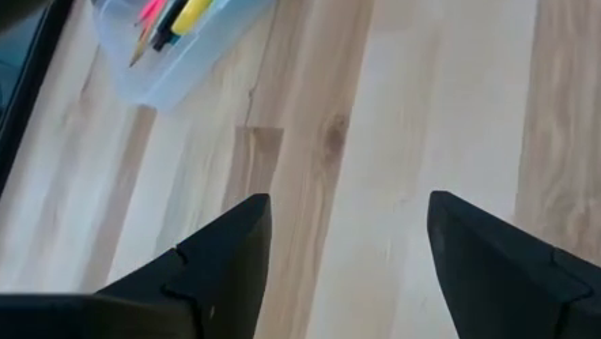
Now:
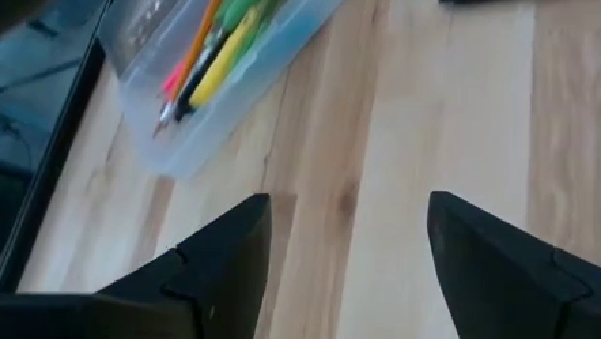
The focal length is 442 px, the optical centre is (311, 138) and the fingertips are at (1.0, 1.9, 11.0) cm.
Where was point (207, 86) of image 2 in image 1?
[189, 13]
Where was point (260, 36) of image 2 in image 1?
out of view
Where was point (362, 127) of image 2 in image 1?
[354, 59]
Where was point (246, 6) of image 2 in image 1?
out of view
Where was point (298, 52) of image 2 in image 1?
out of view
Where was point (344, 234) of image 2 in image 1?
[332, 169]
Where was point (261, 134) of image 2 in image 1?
[247, 65]
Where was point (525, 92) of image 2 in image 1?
[528, 26]
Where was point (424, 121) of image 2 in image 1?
[420, 55]
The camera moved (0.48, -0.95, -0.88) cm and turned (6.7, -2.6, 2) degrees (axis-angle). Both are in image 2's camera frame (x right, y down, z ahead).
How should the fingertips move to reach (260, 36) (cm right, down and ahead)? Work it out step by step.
Match in image 1: out of view, so can't triangulate
Estimated depth ≈ 32.1 cm
Right of the camera = (x - centre x) × depth / focal length = (260 - 311) × 32.1 / 442 = -3.7 cm
Down from the camera = (y - centre y) × depth / focal length = (36 - 138) × 32.1 / 442 = -7.4 cm
From the fingertips = (right, down, depth) - fingertips = (-3.7, -7.4, 32.1) - (1.0, 1.9, 11.0) = (-4.7, -9.3, 21.1) cm
Between the fingers? no
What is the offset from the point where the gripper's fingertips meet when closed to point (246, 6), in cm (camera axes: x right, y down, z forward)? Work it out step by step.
Match in image 1: out of view, so can't triangulate
Estimated depth ≈ 34.2 cm
Right of the camera = (x - centre x) × depth / focal length = (246 - 311) × 34.2 / 442 = -5.0 cm
Down from the camera = (y - centre y) × depth / focal length = (6 - 138) × 34.2 / 442 = -10.2 cm
From the fingertips = (right, down, depth) - fingertips = (-5.0, -10.2, 34.2) - (1.0, 1.9, 11.0) = (-6.0, -12.1, 23.2) cm
Between the fingers? no
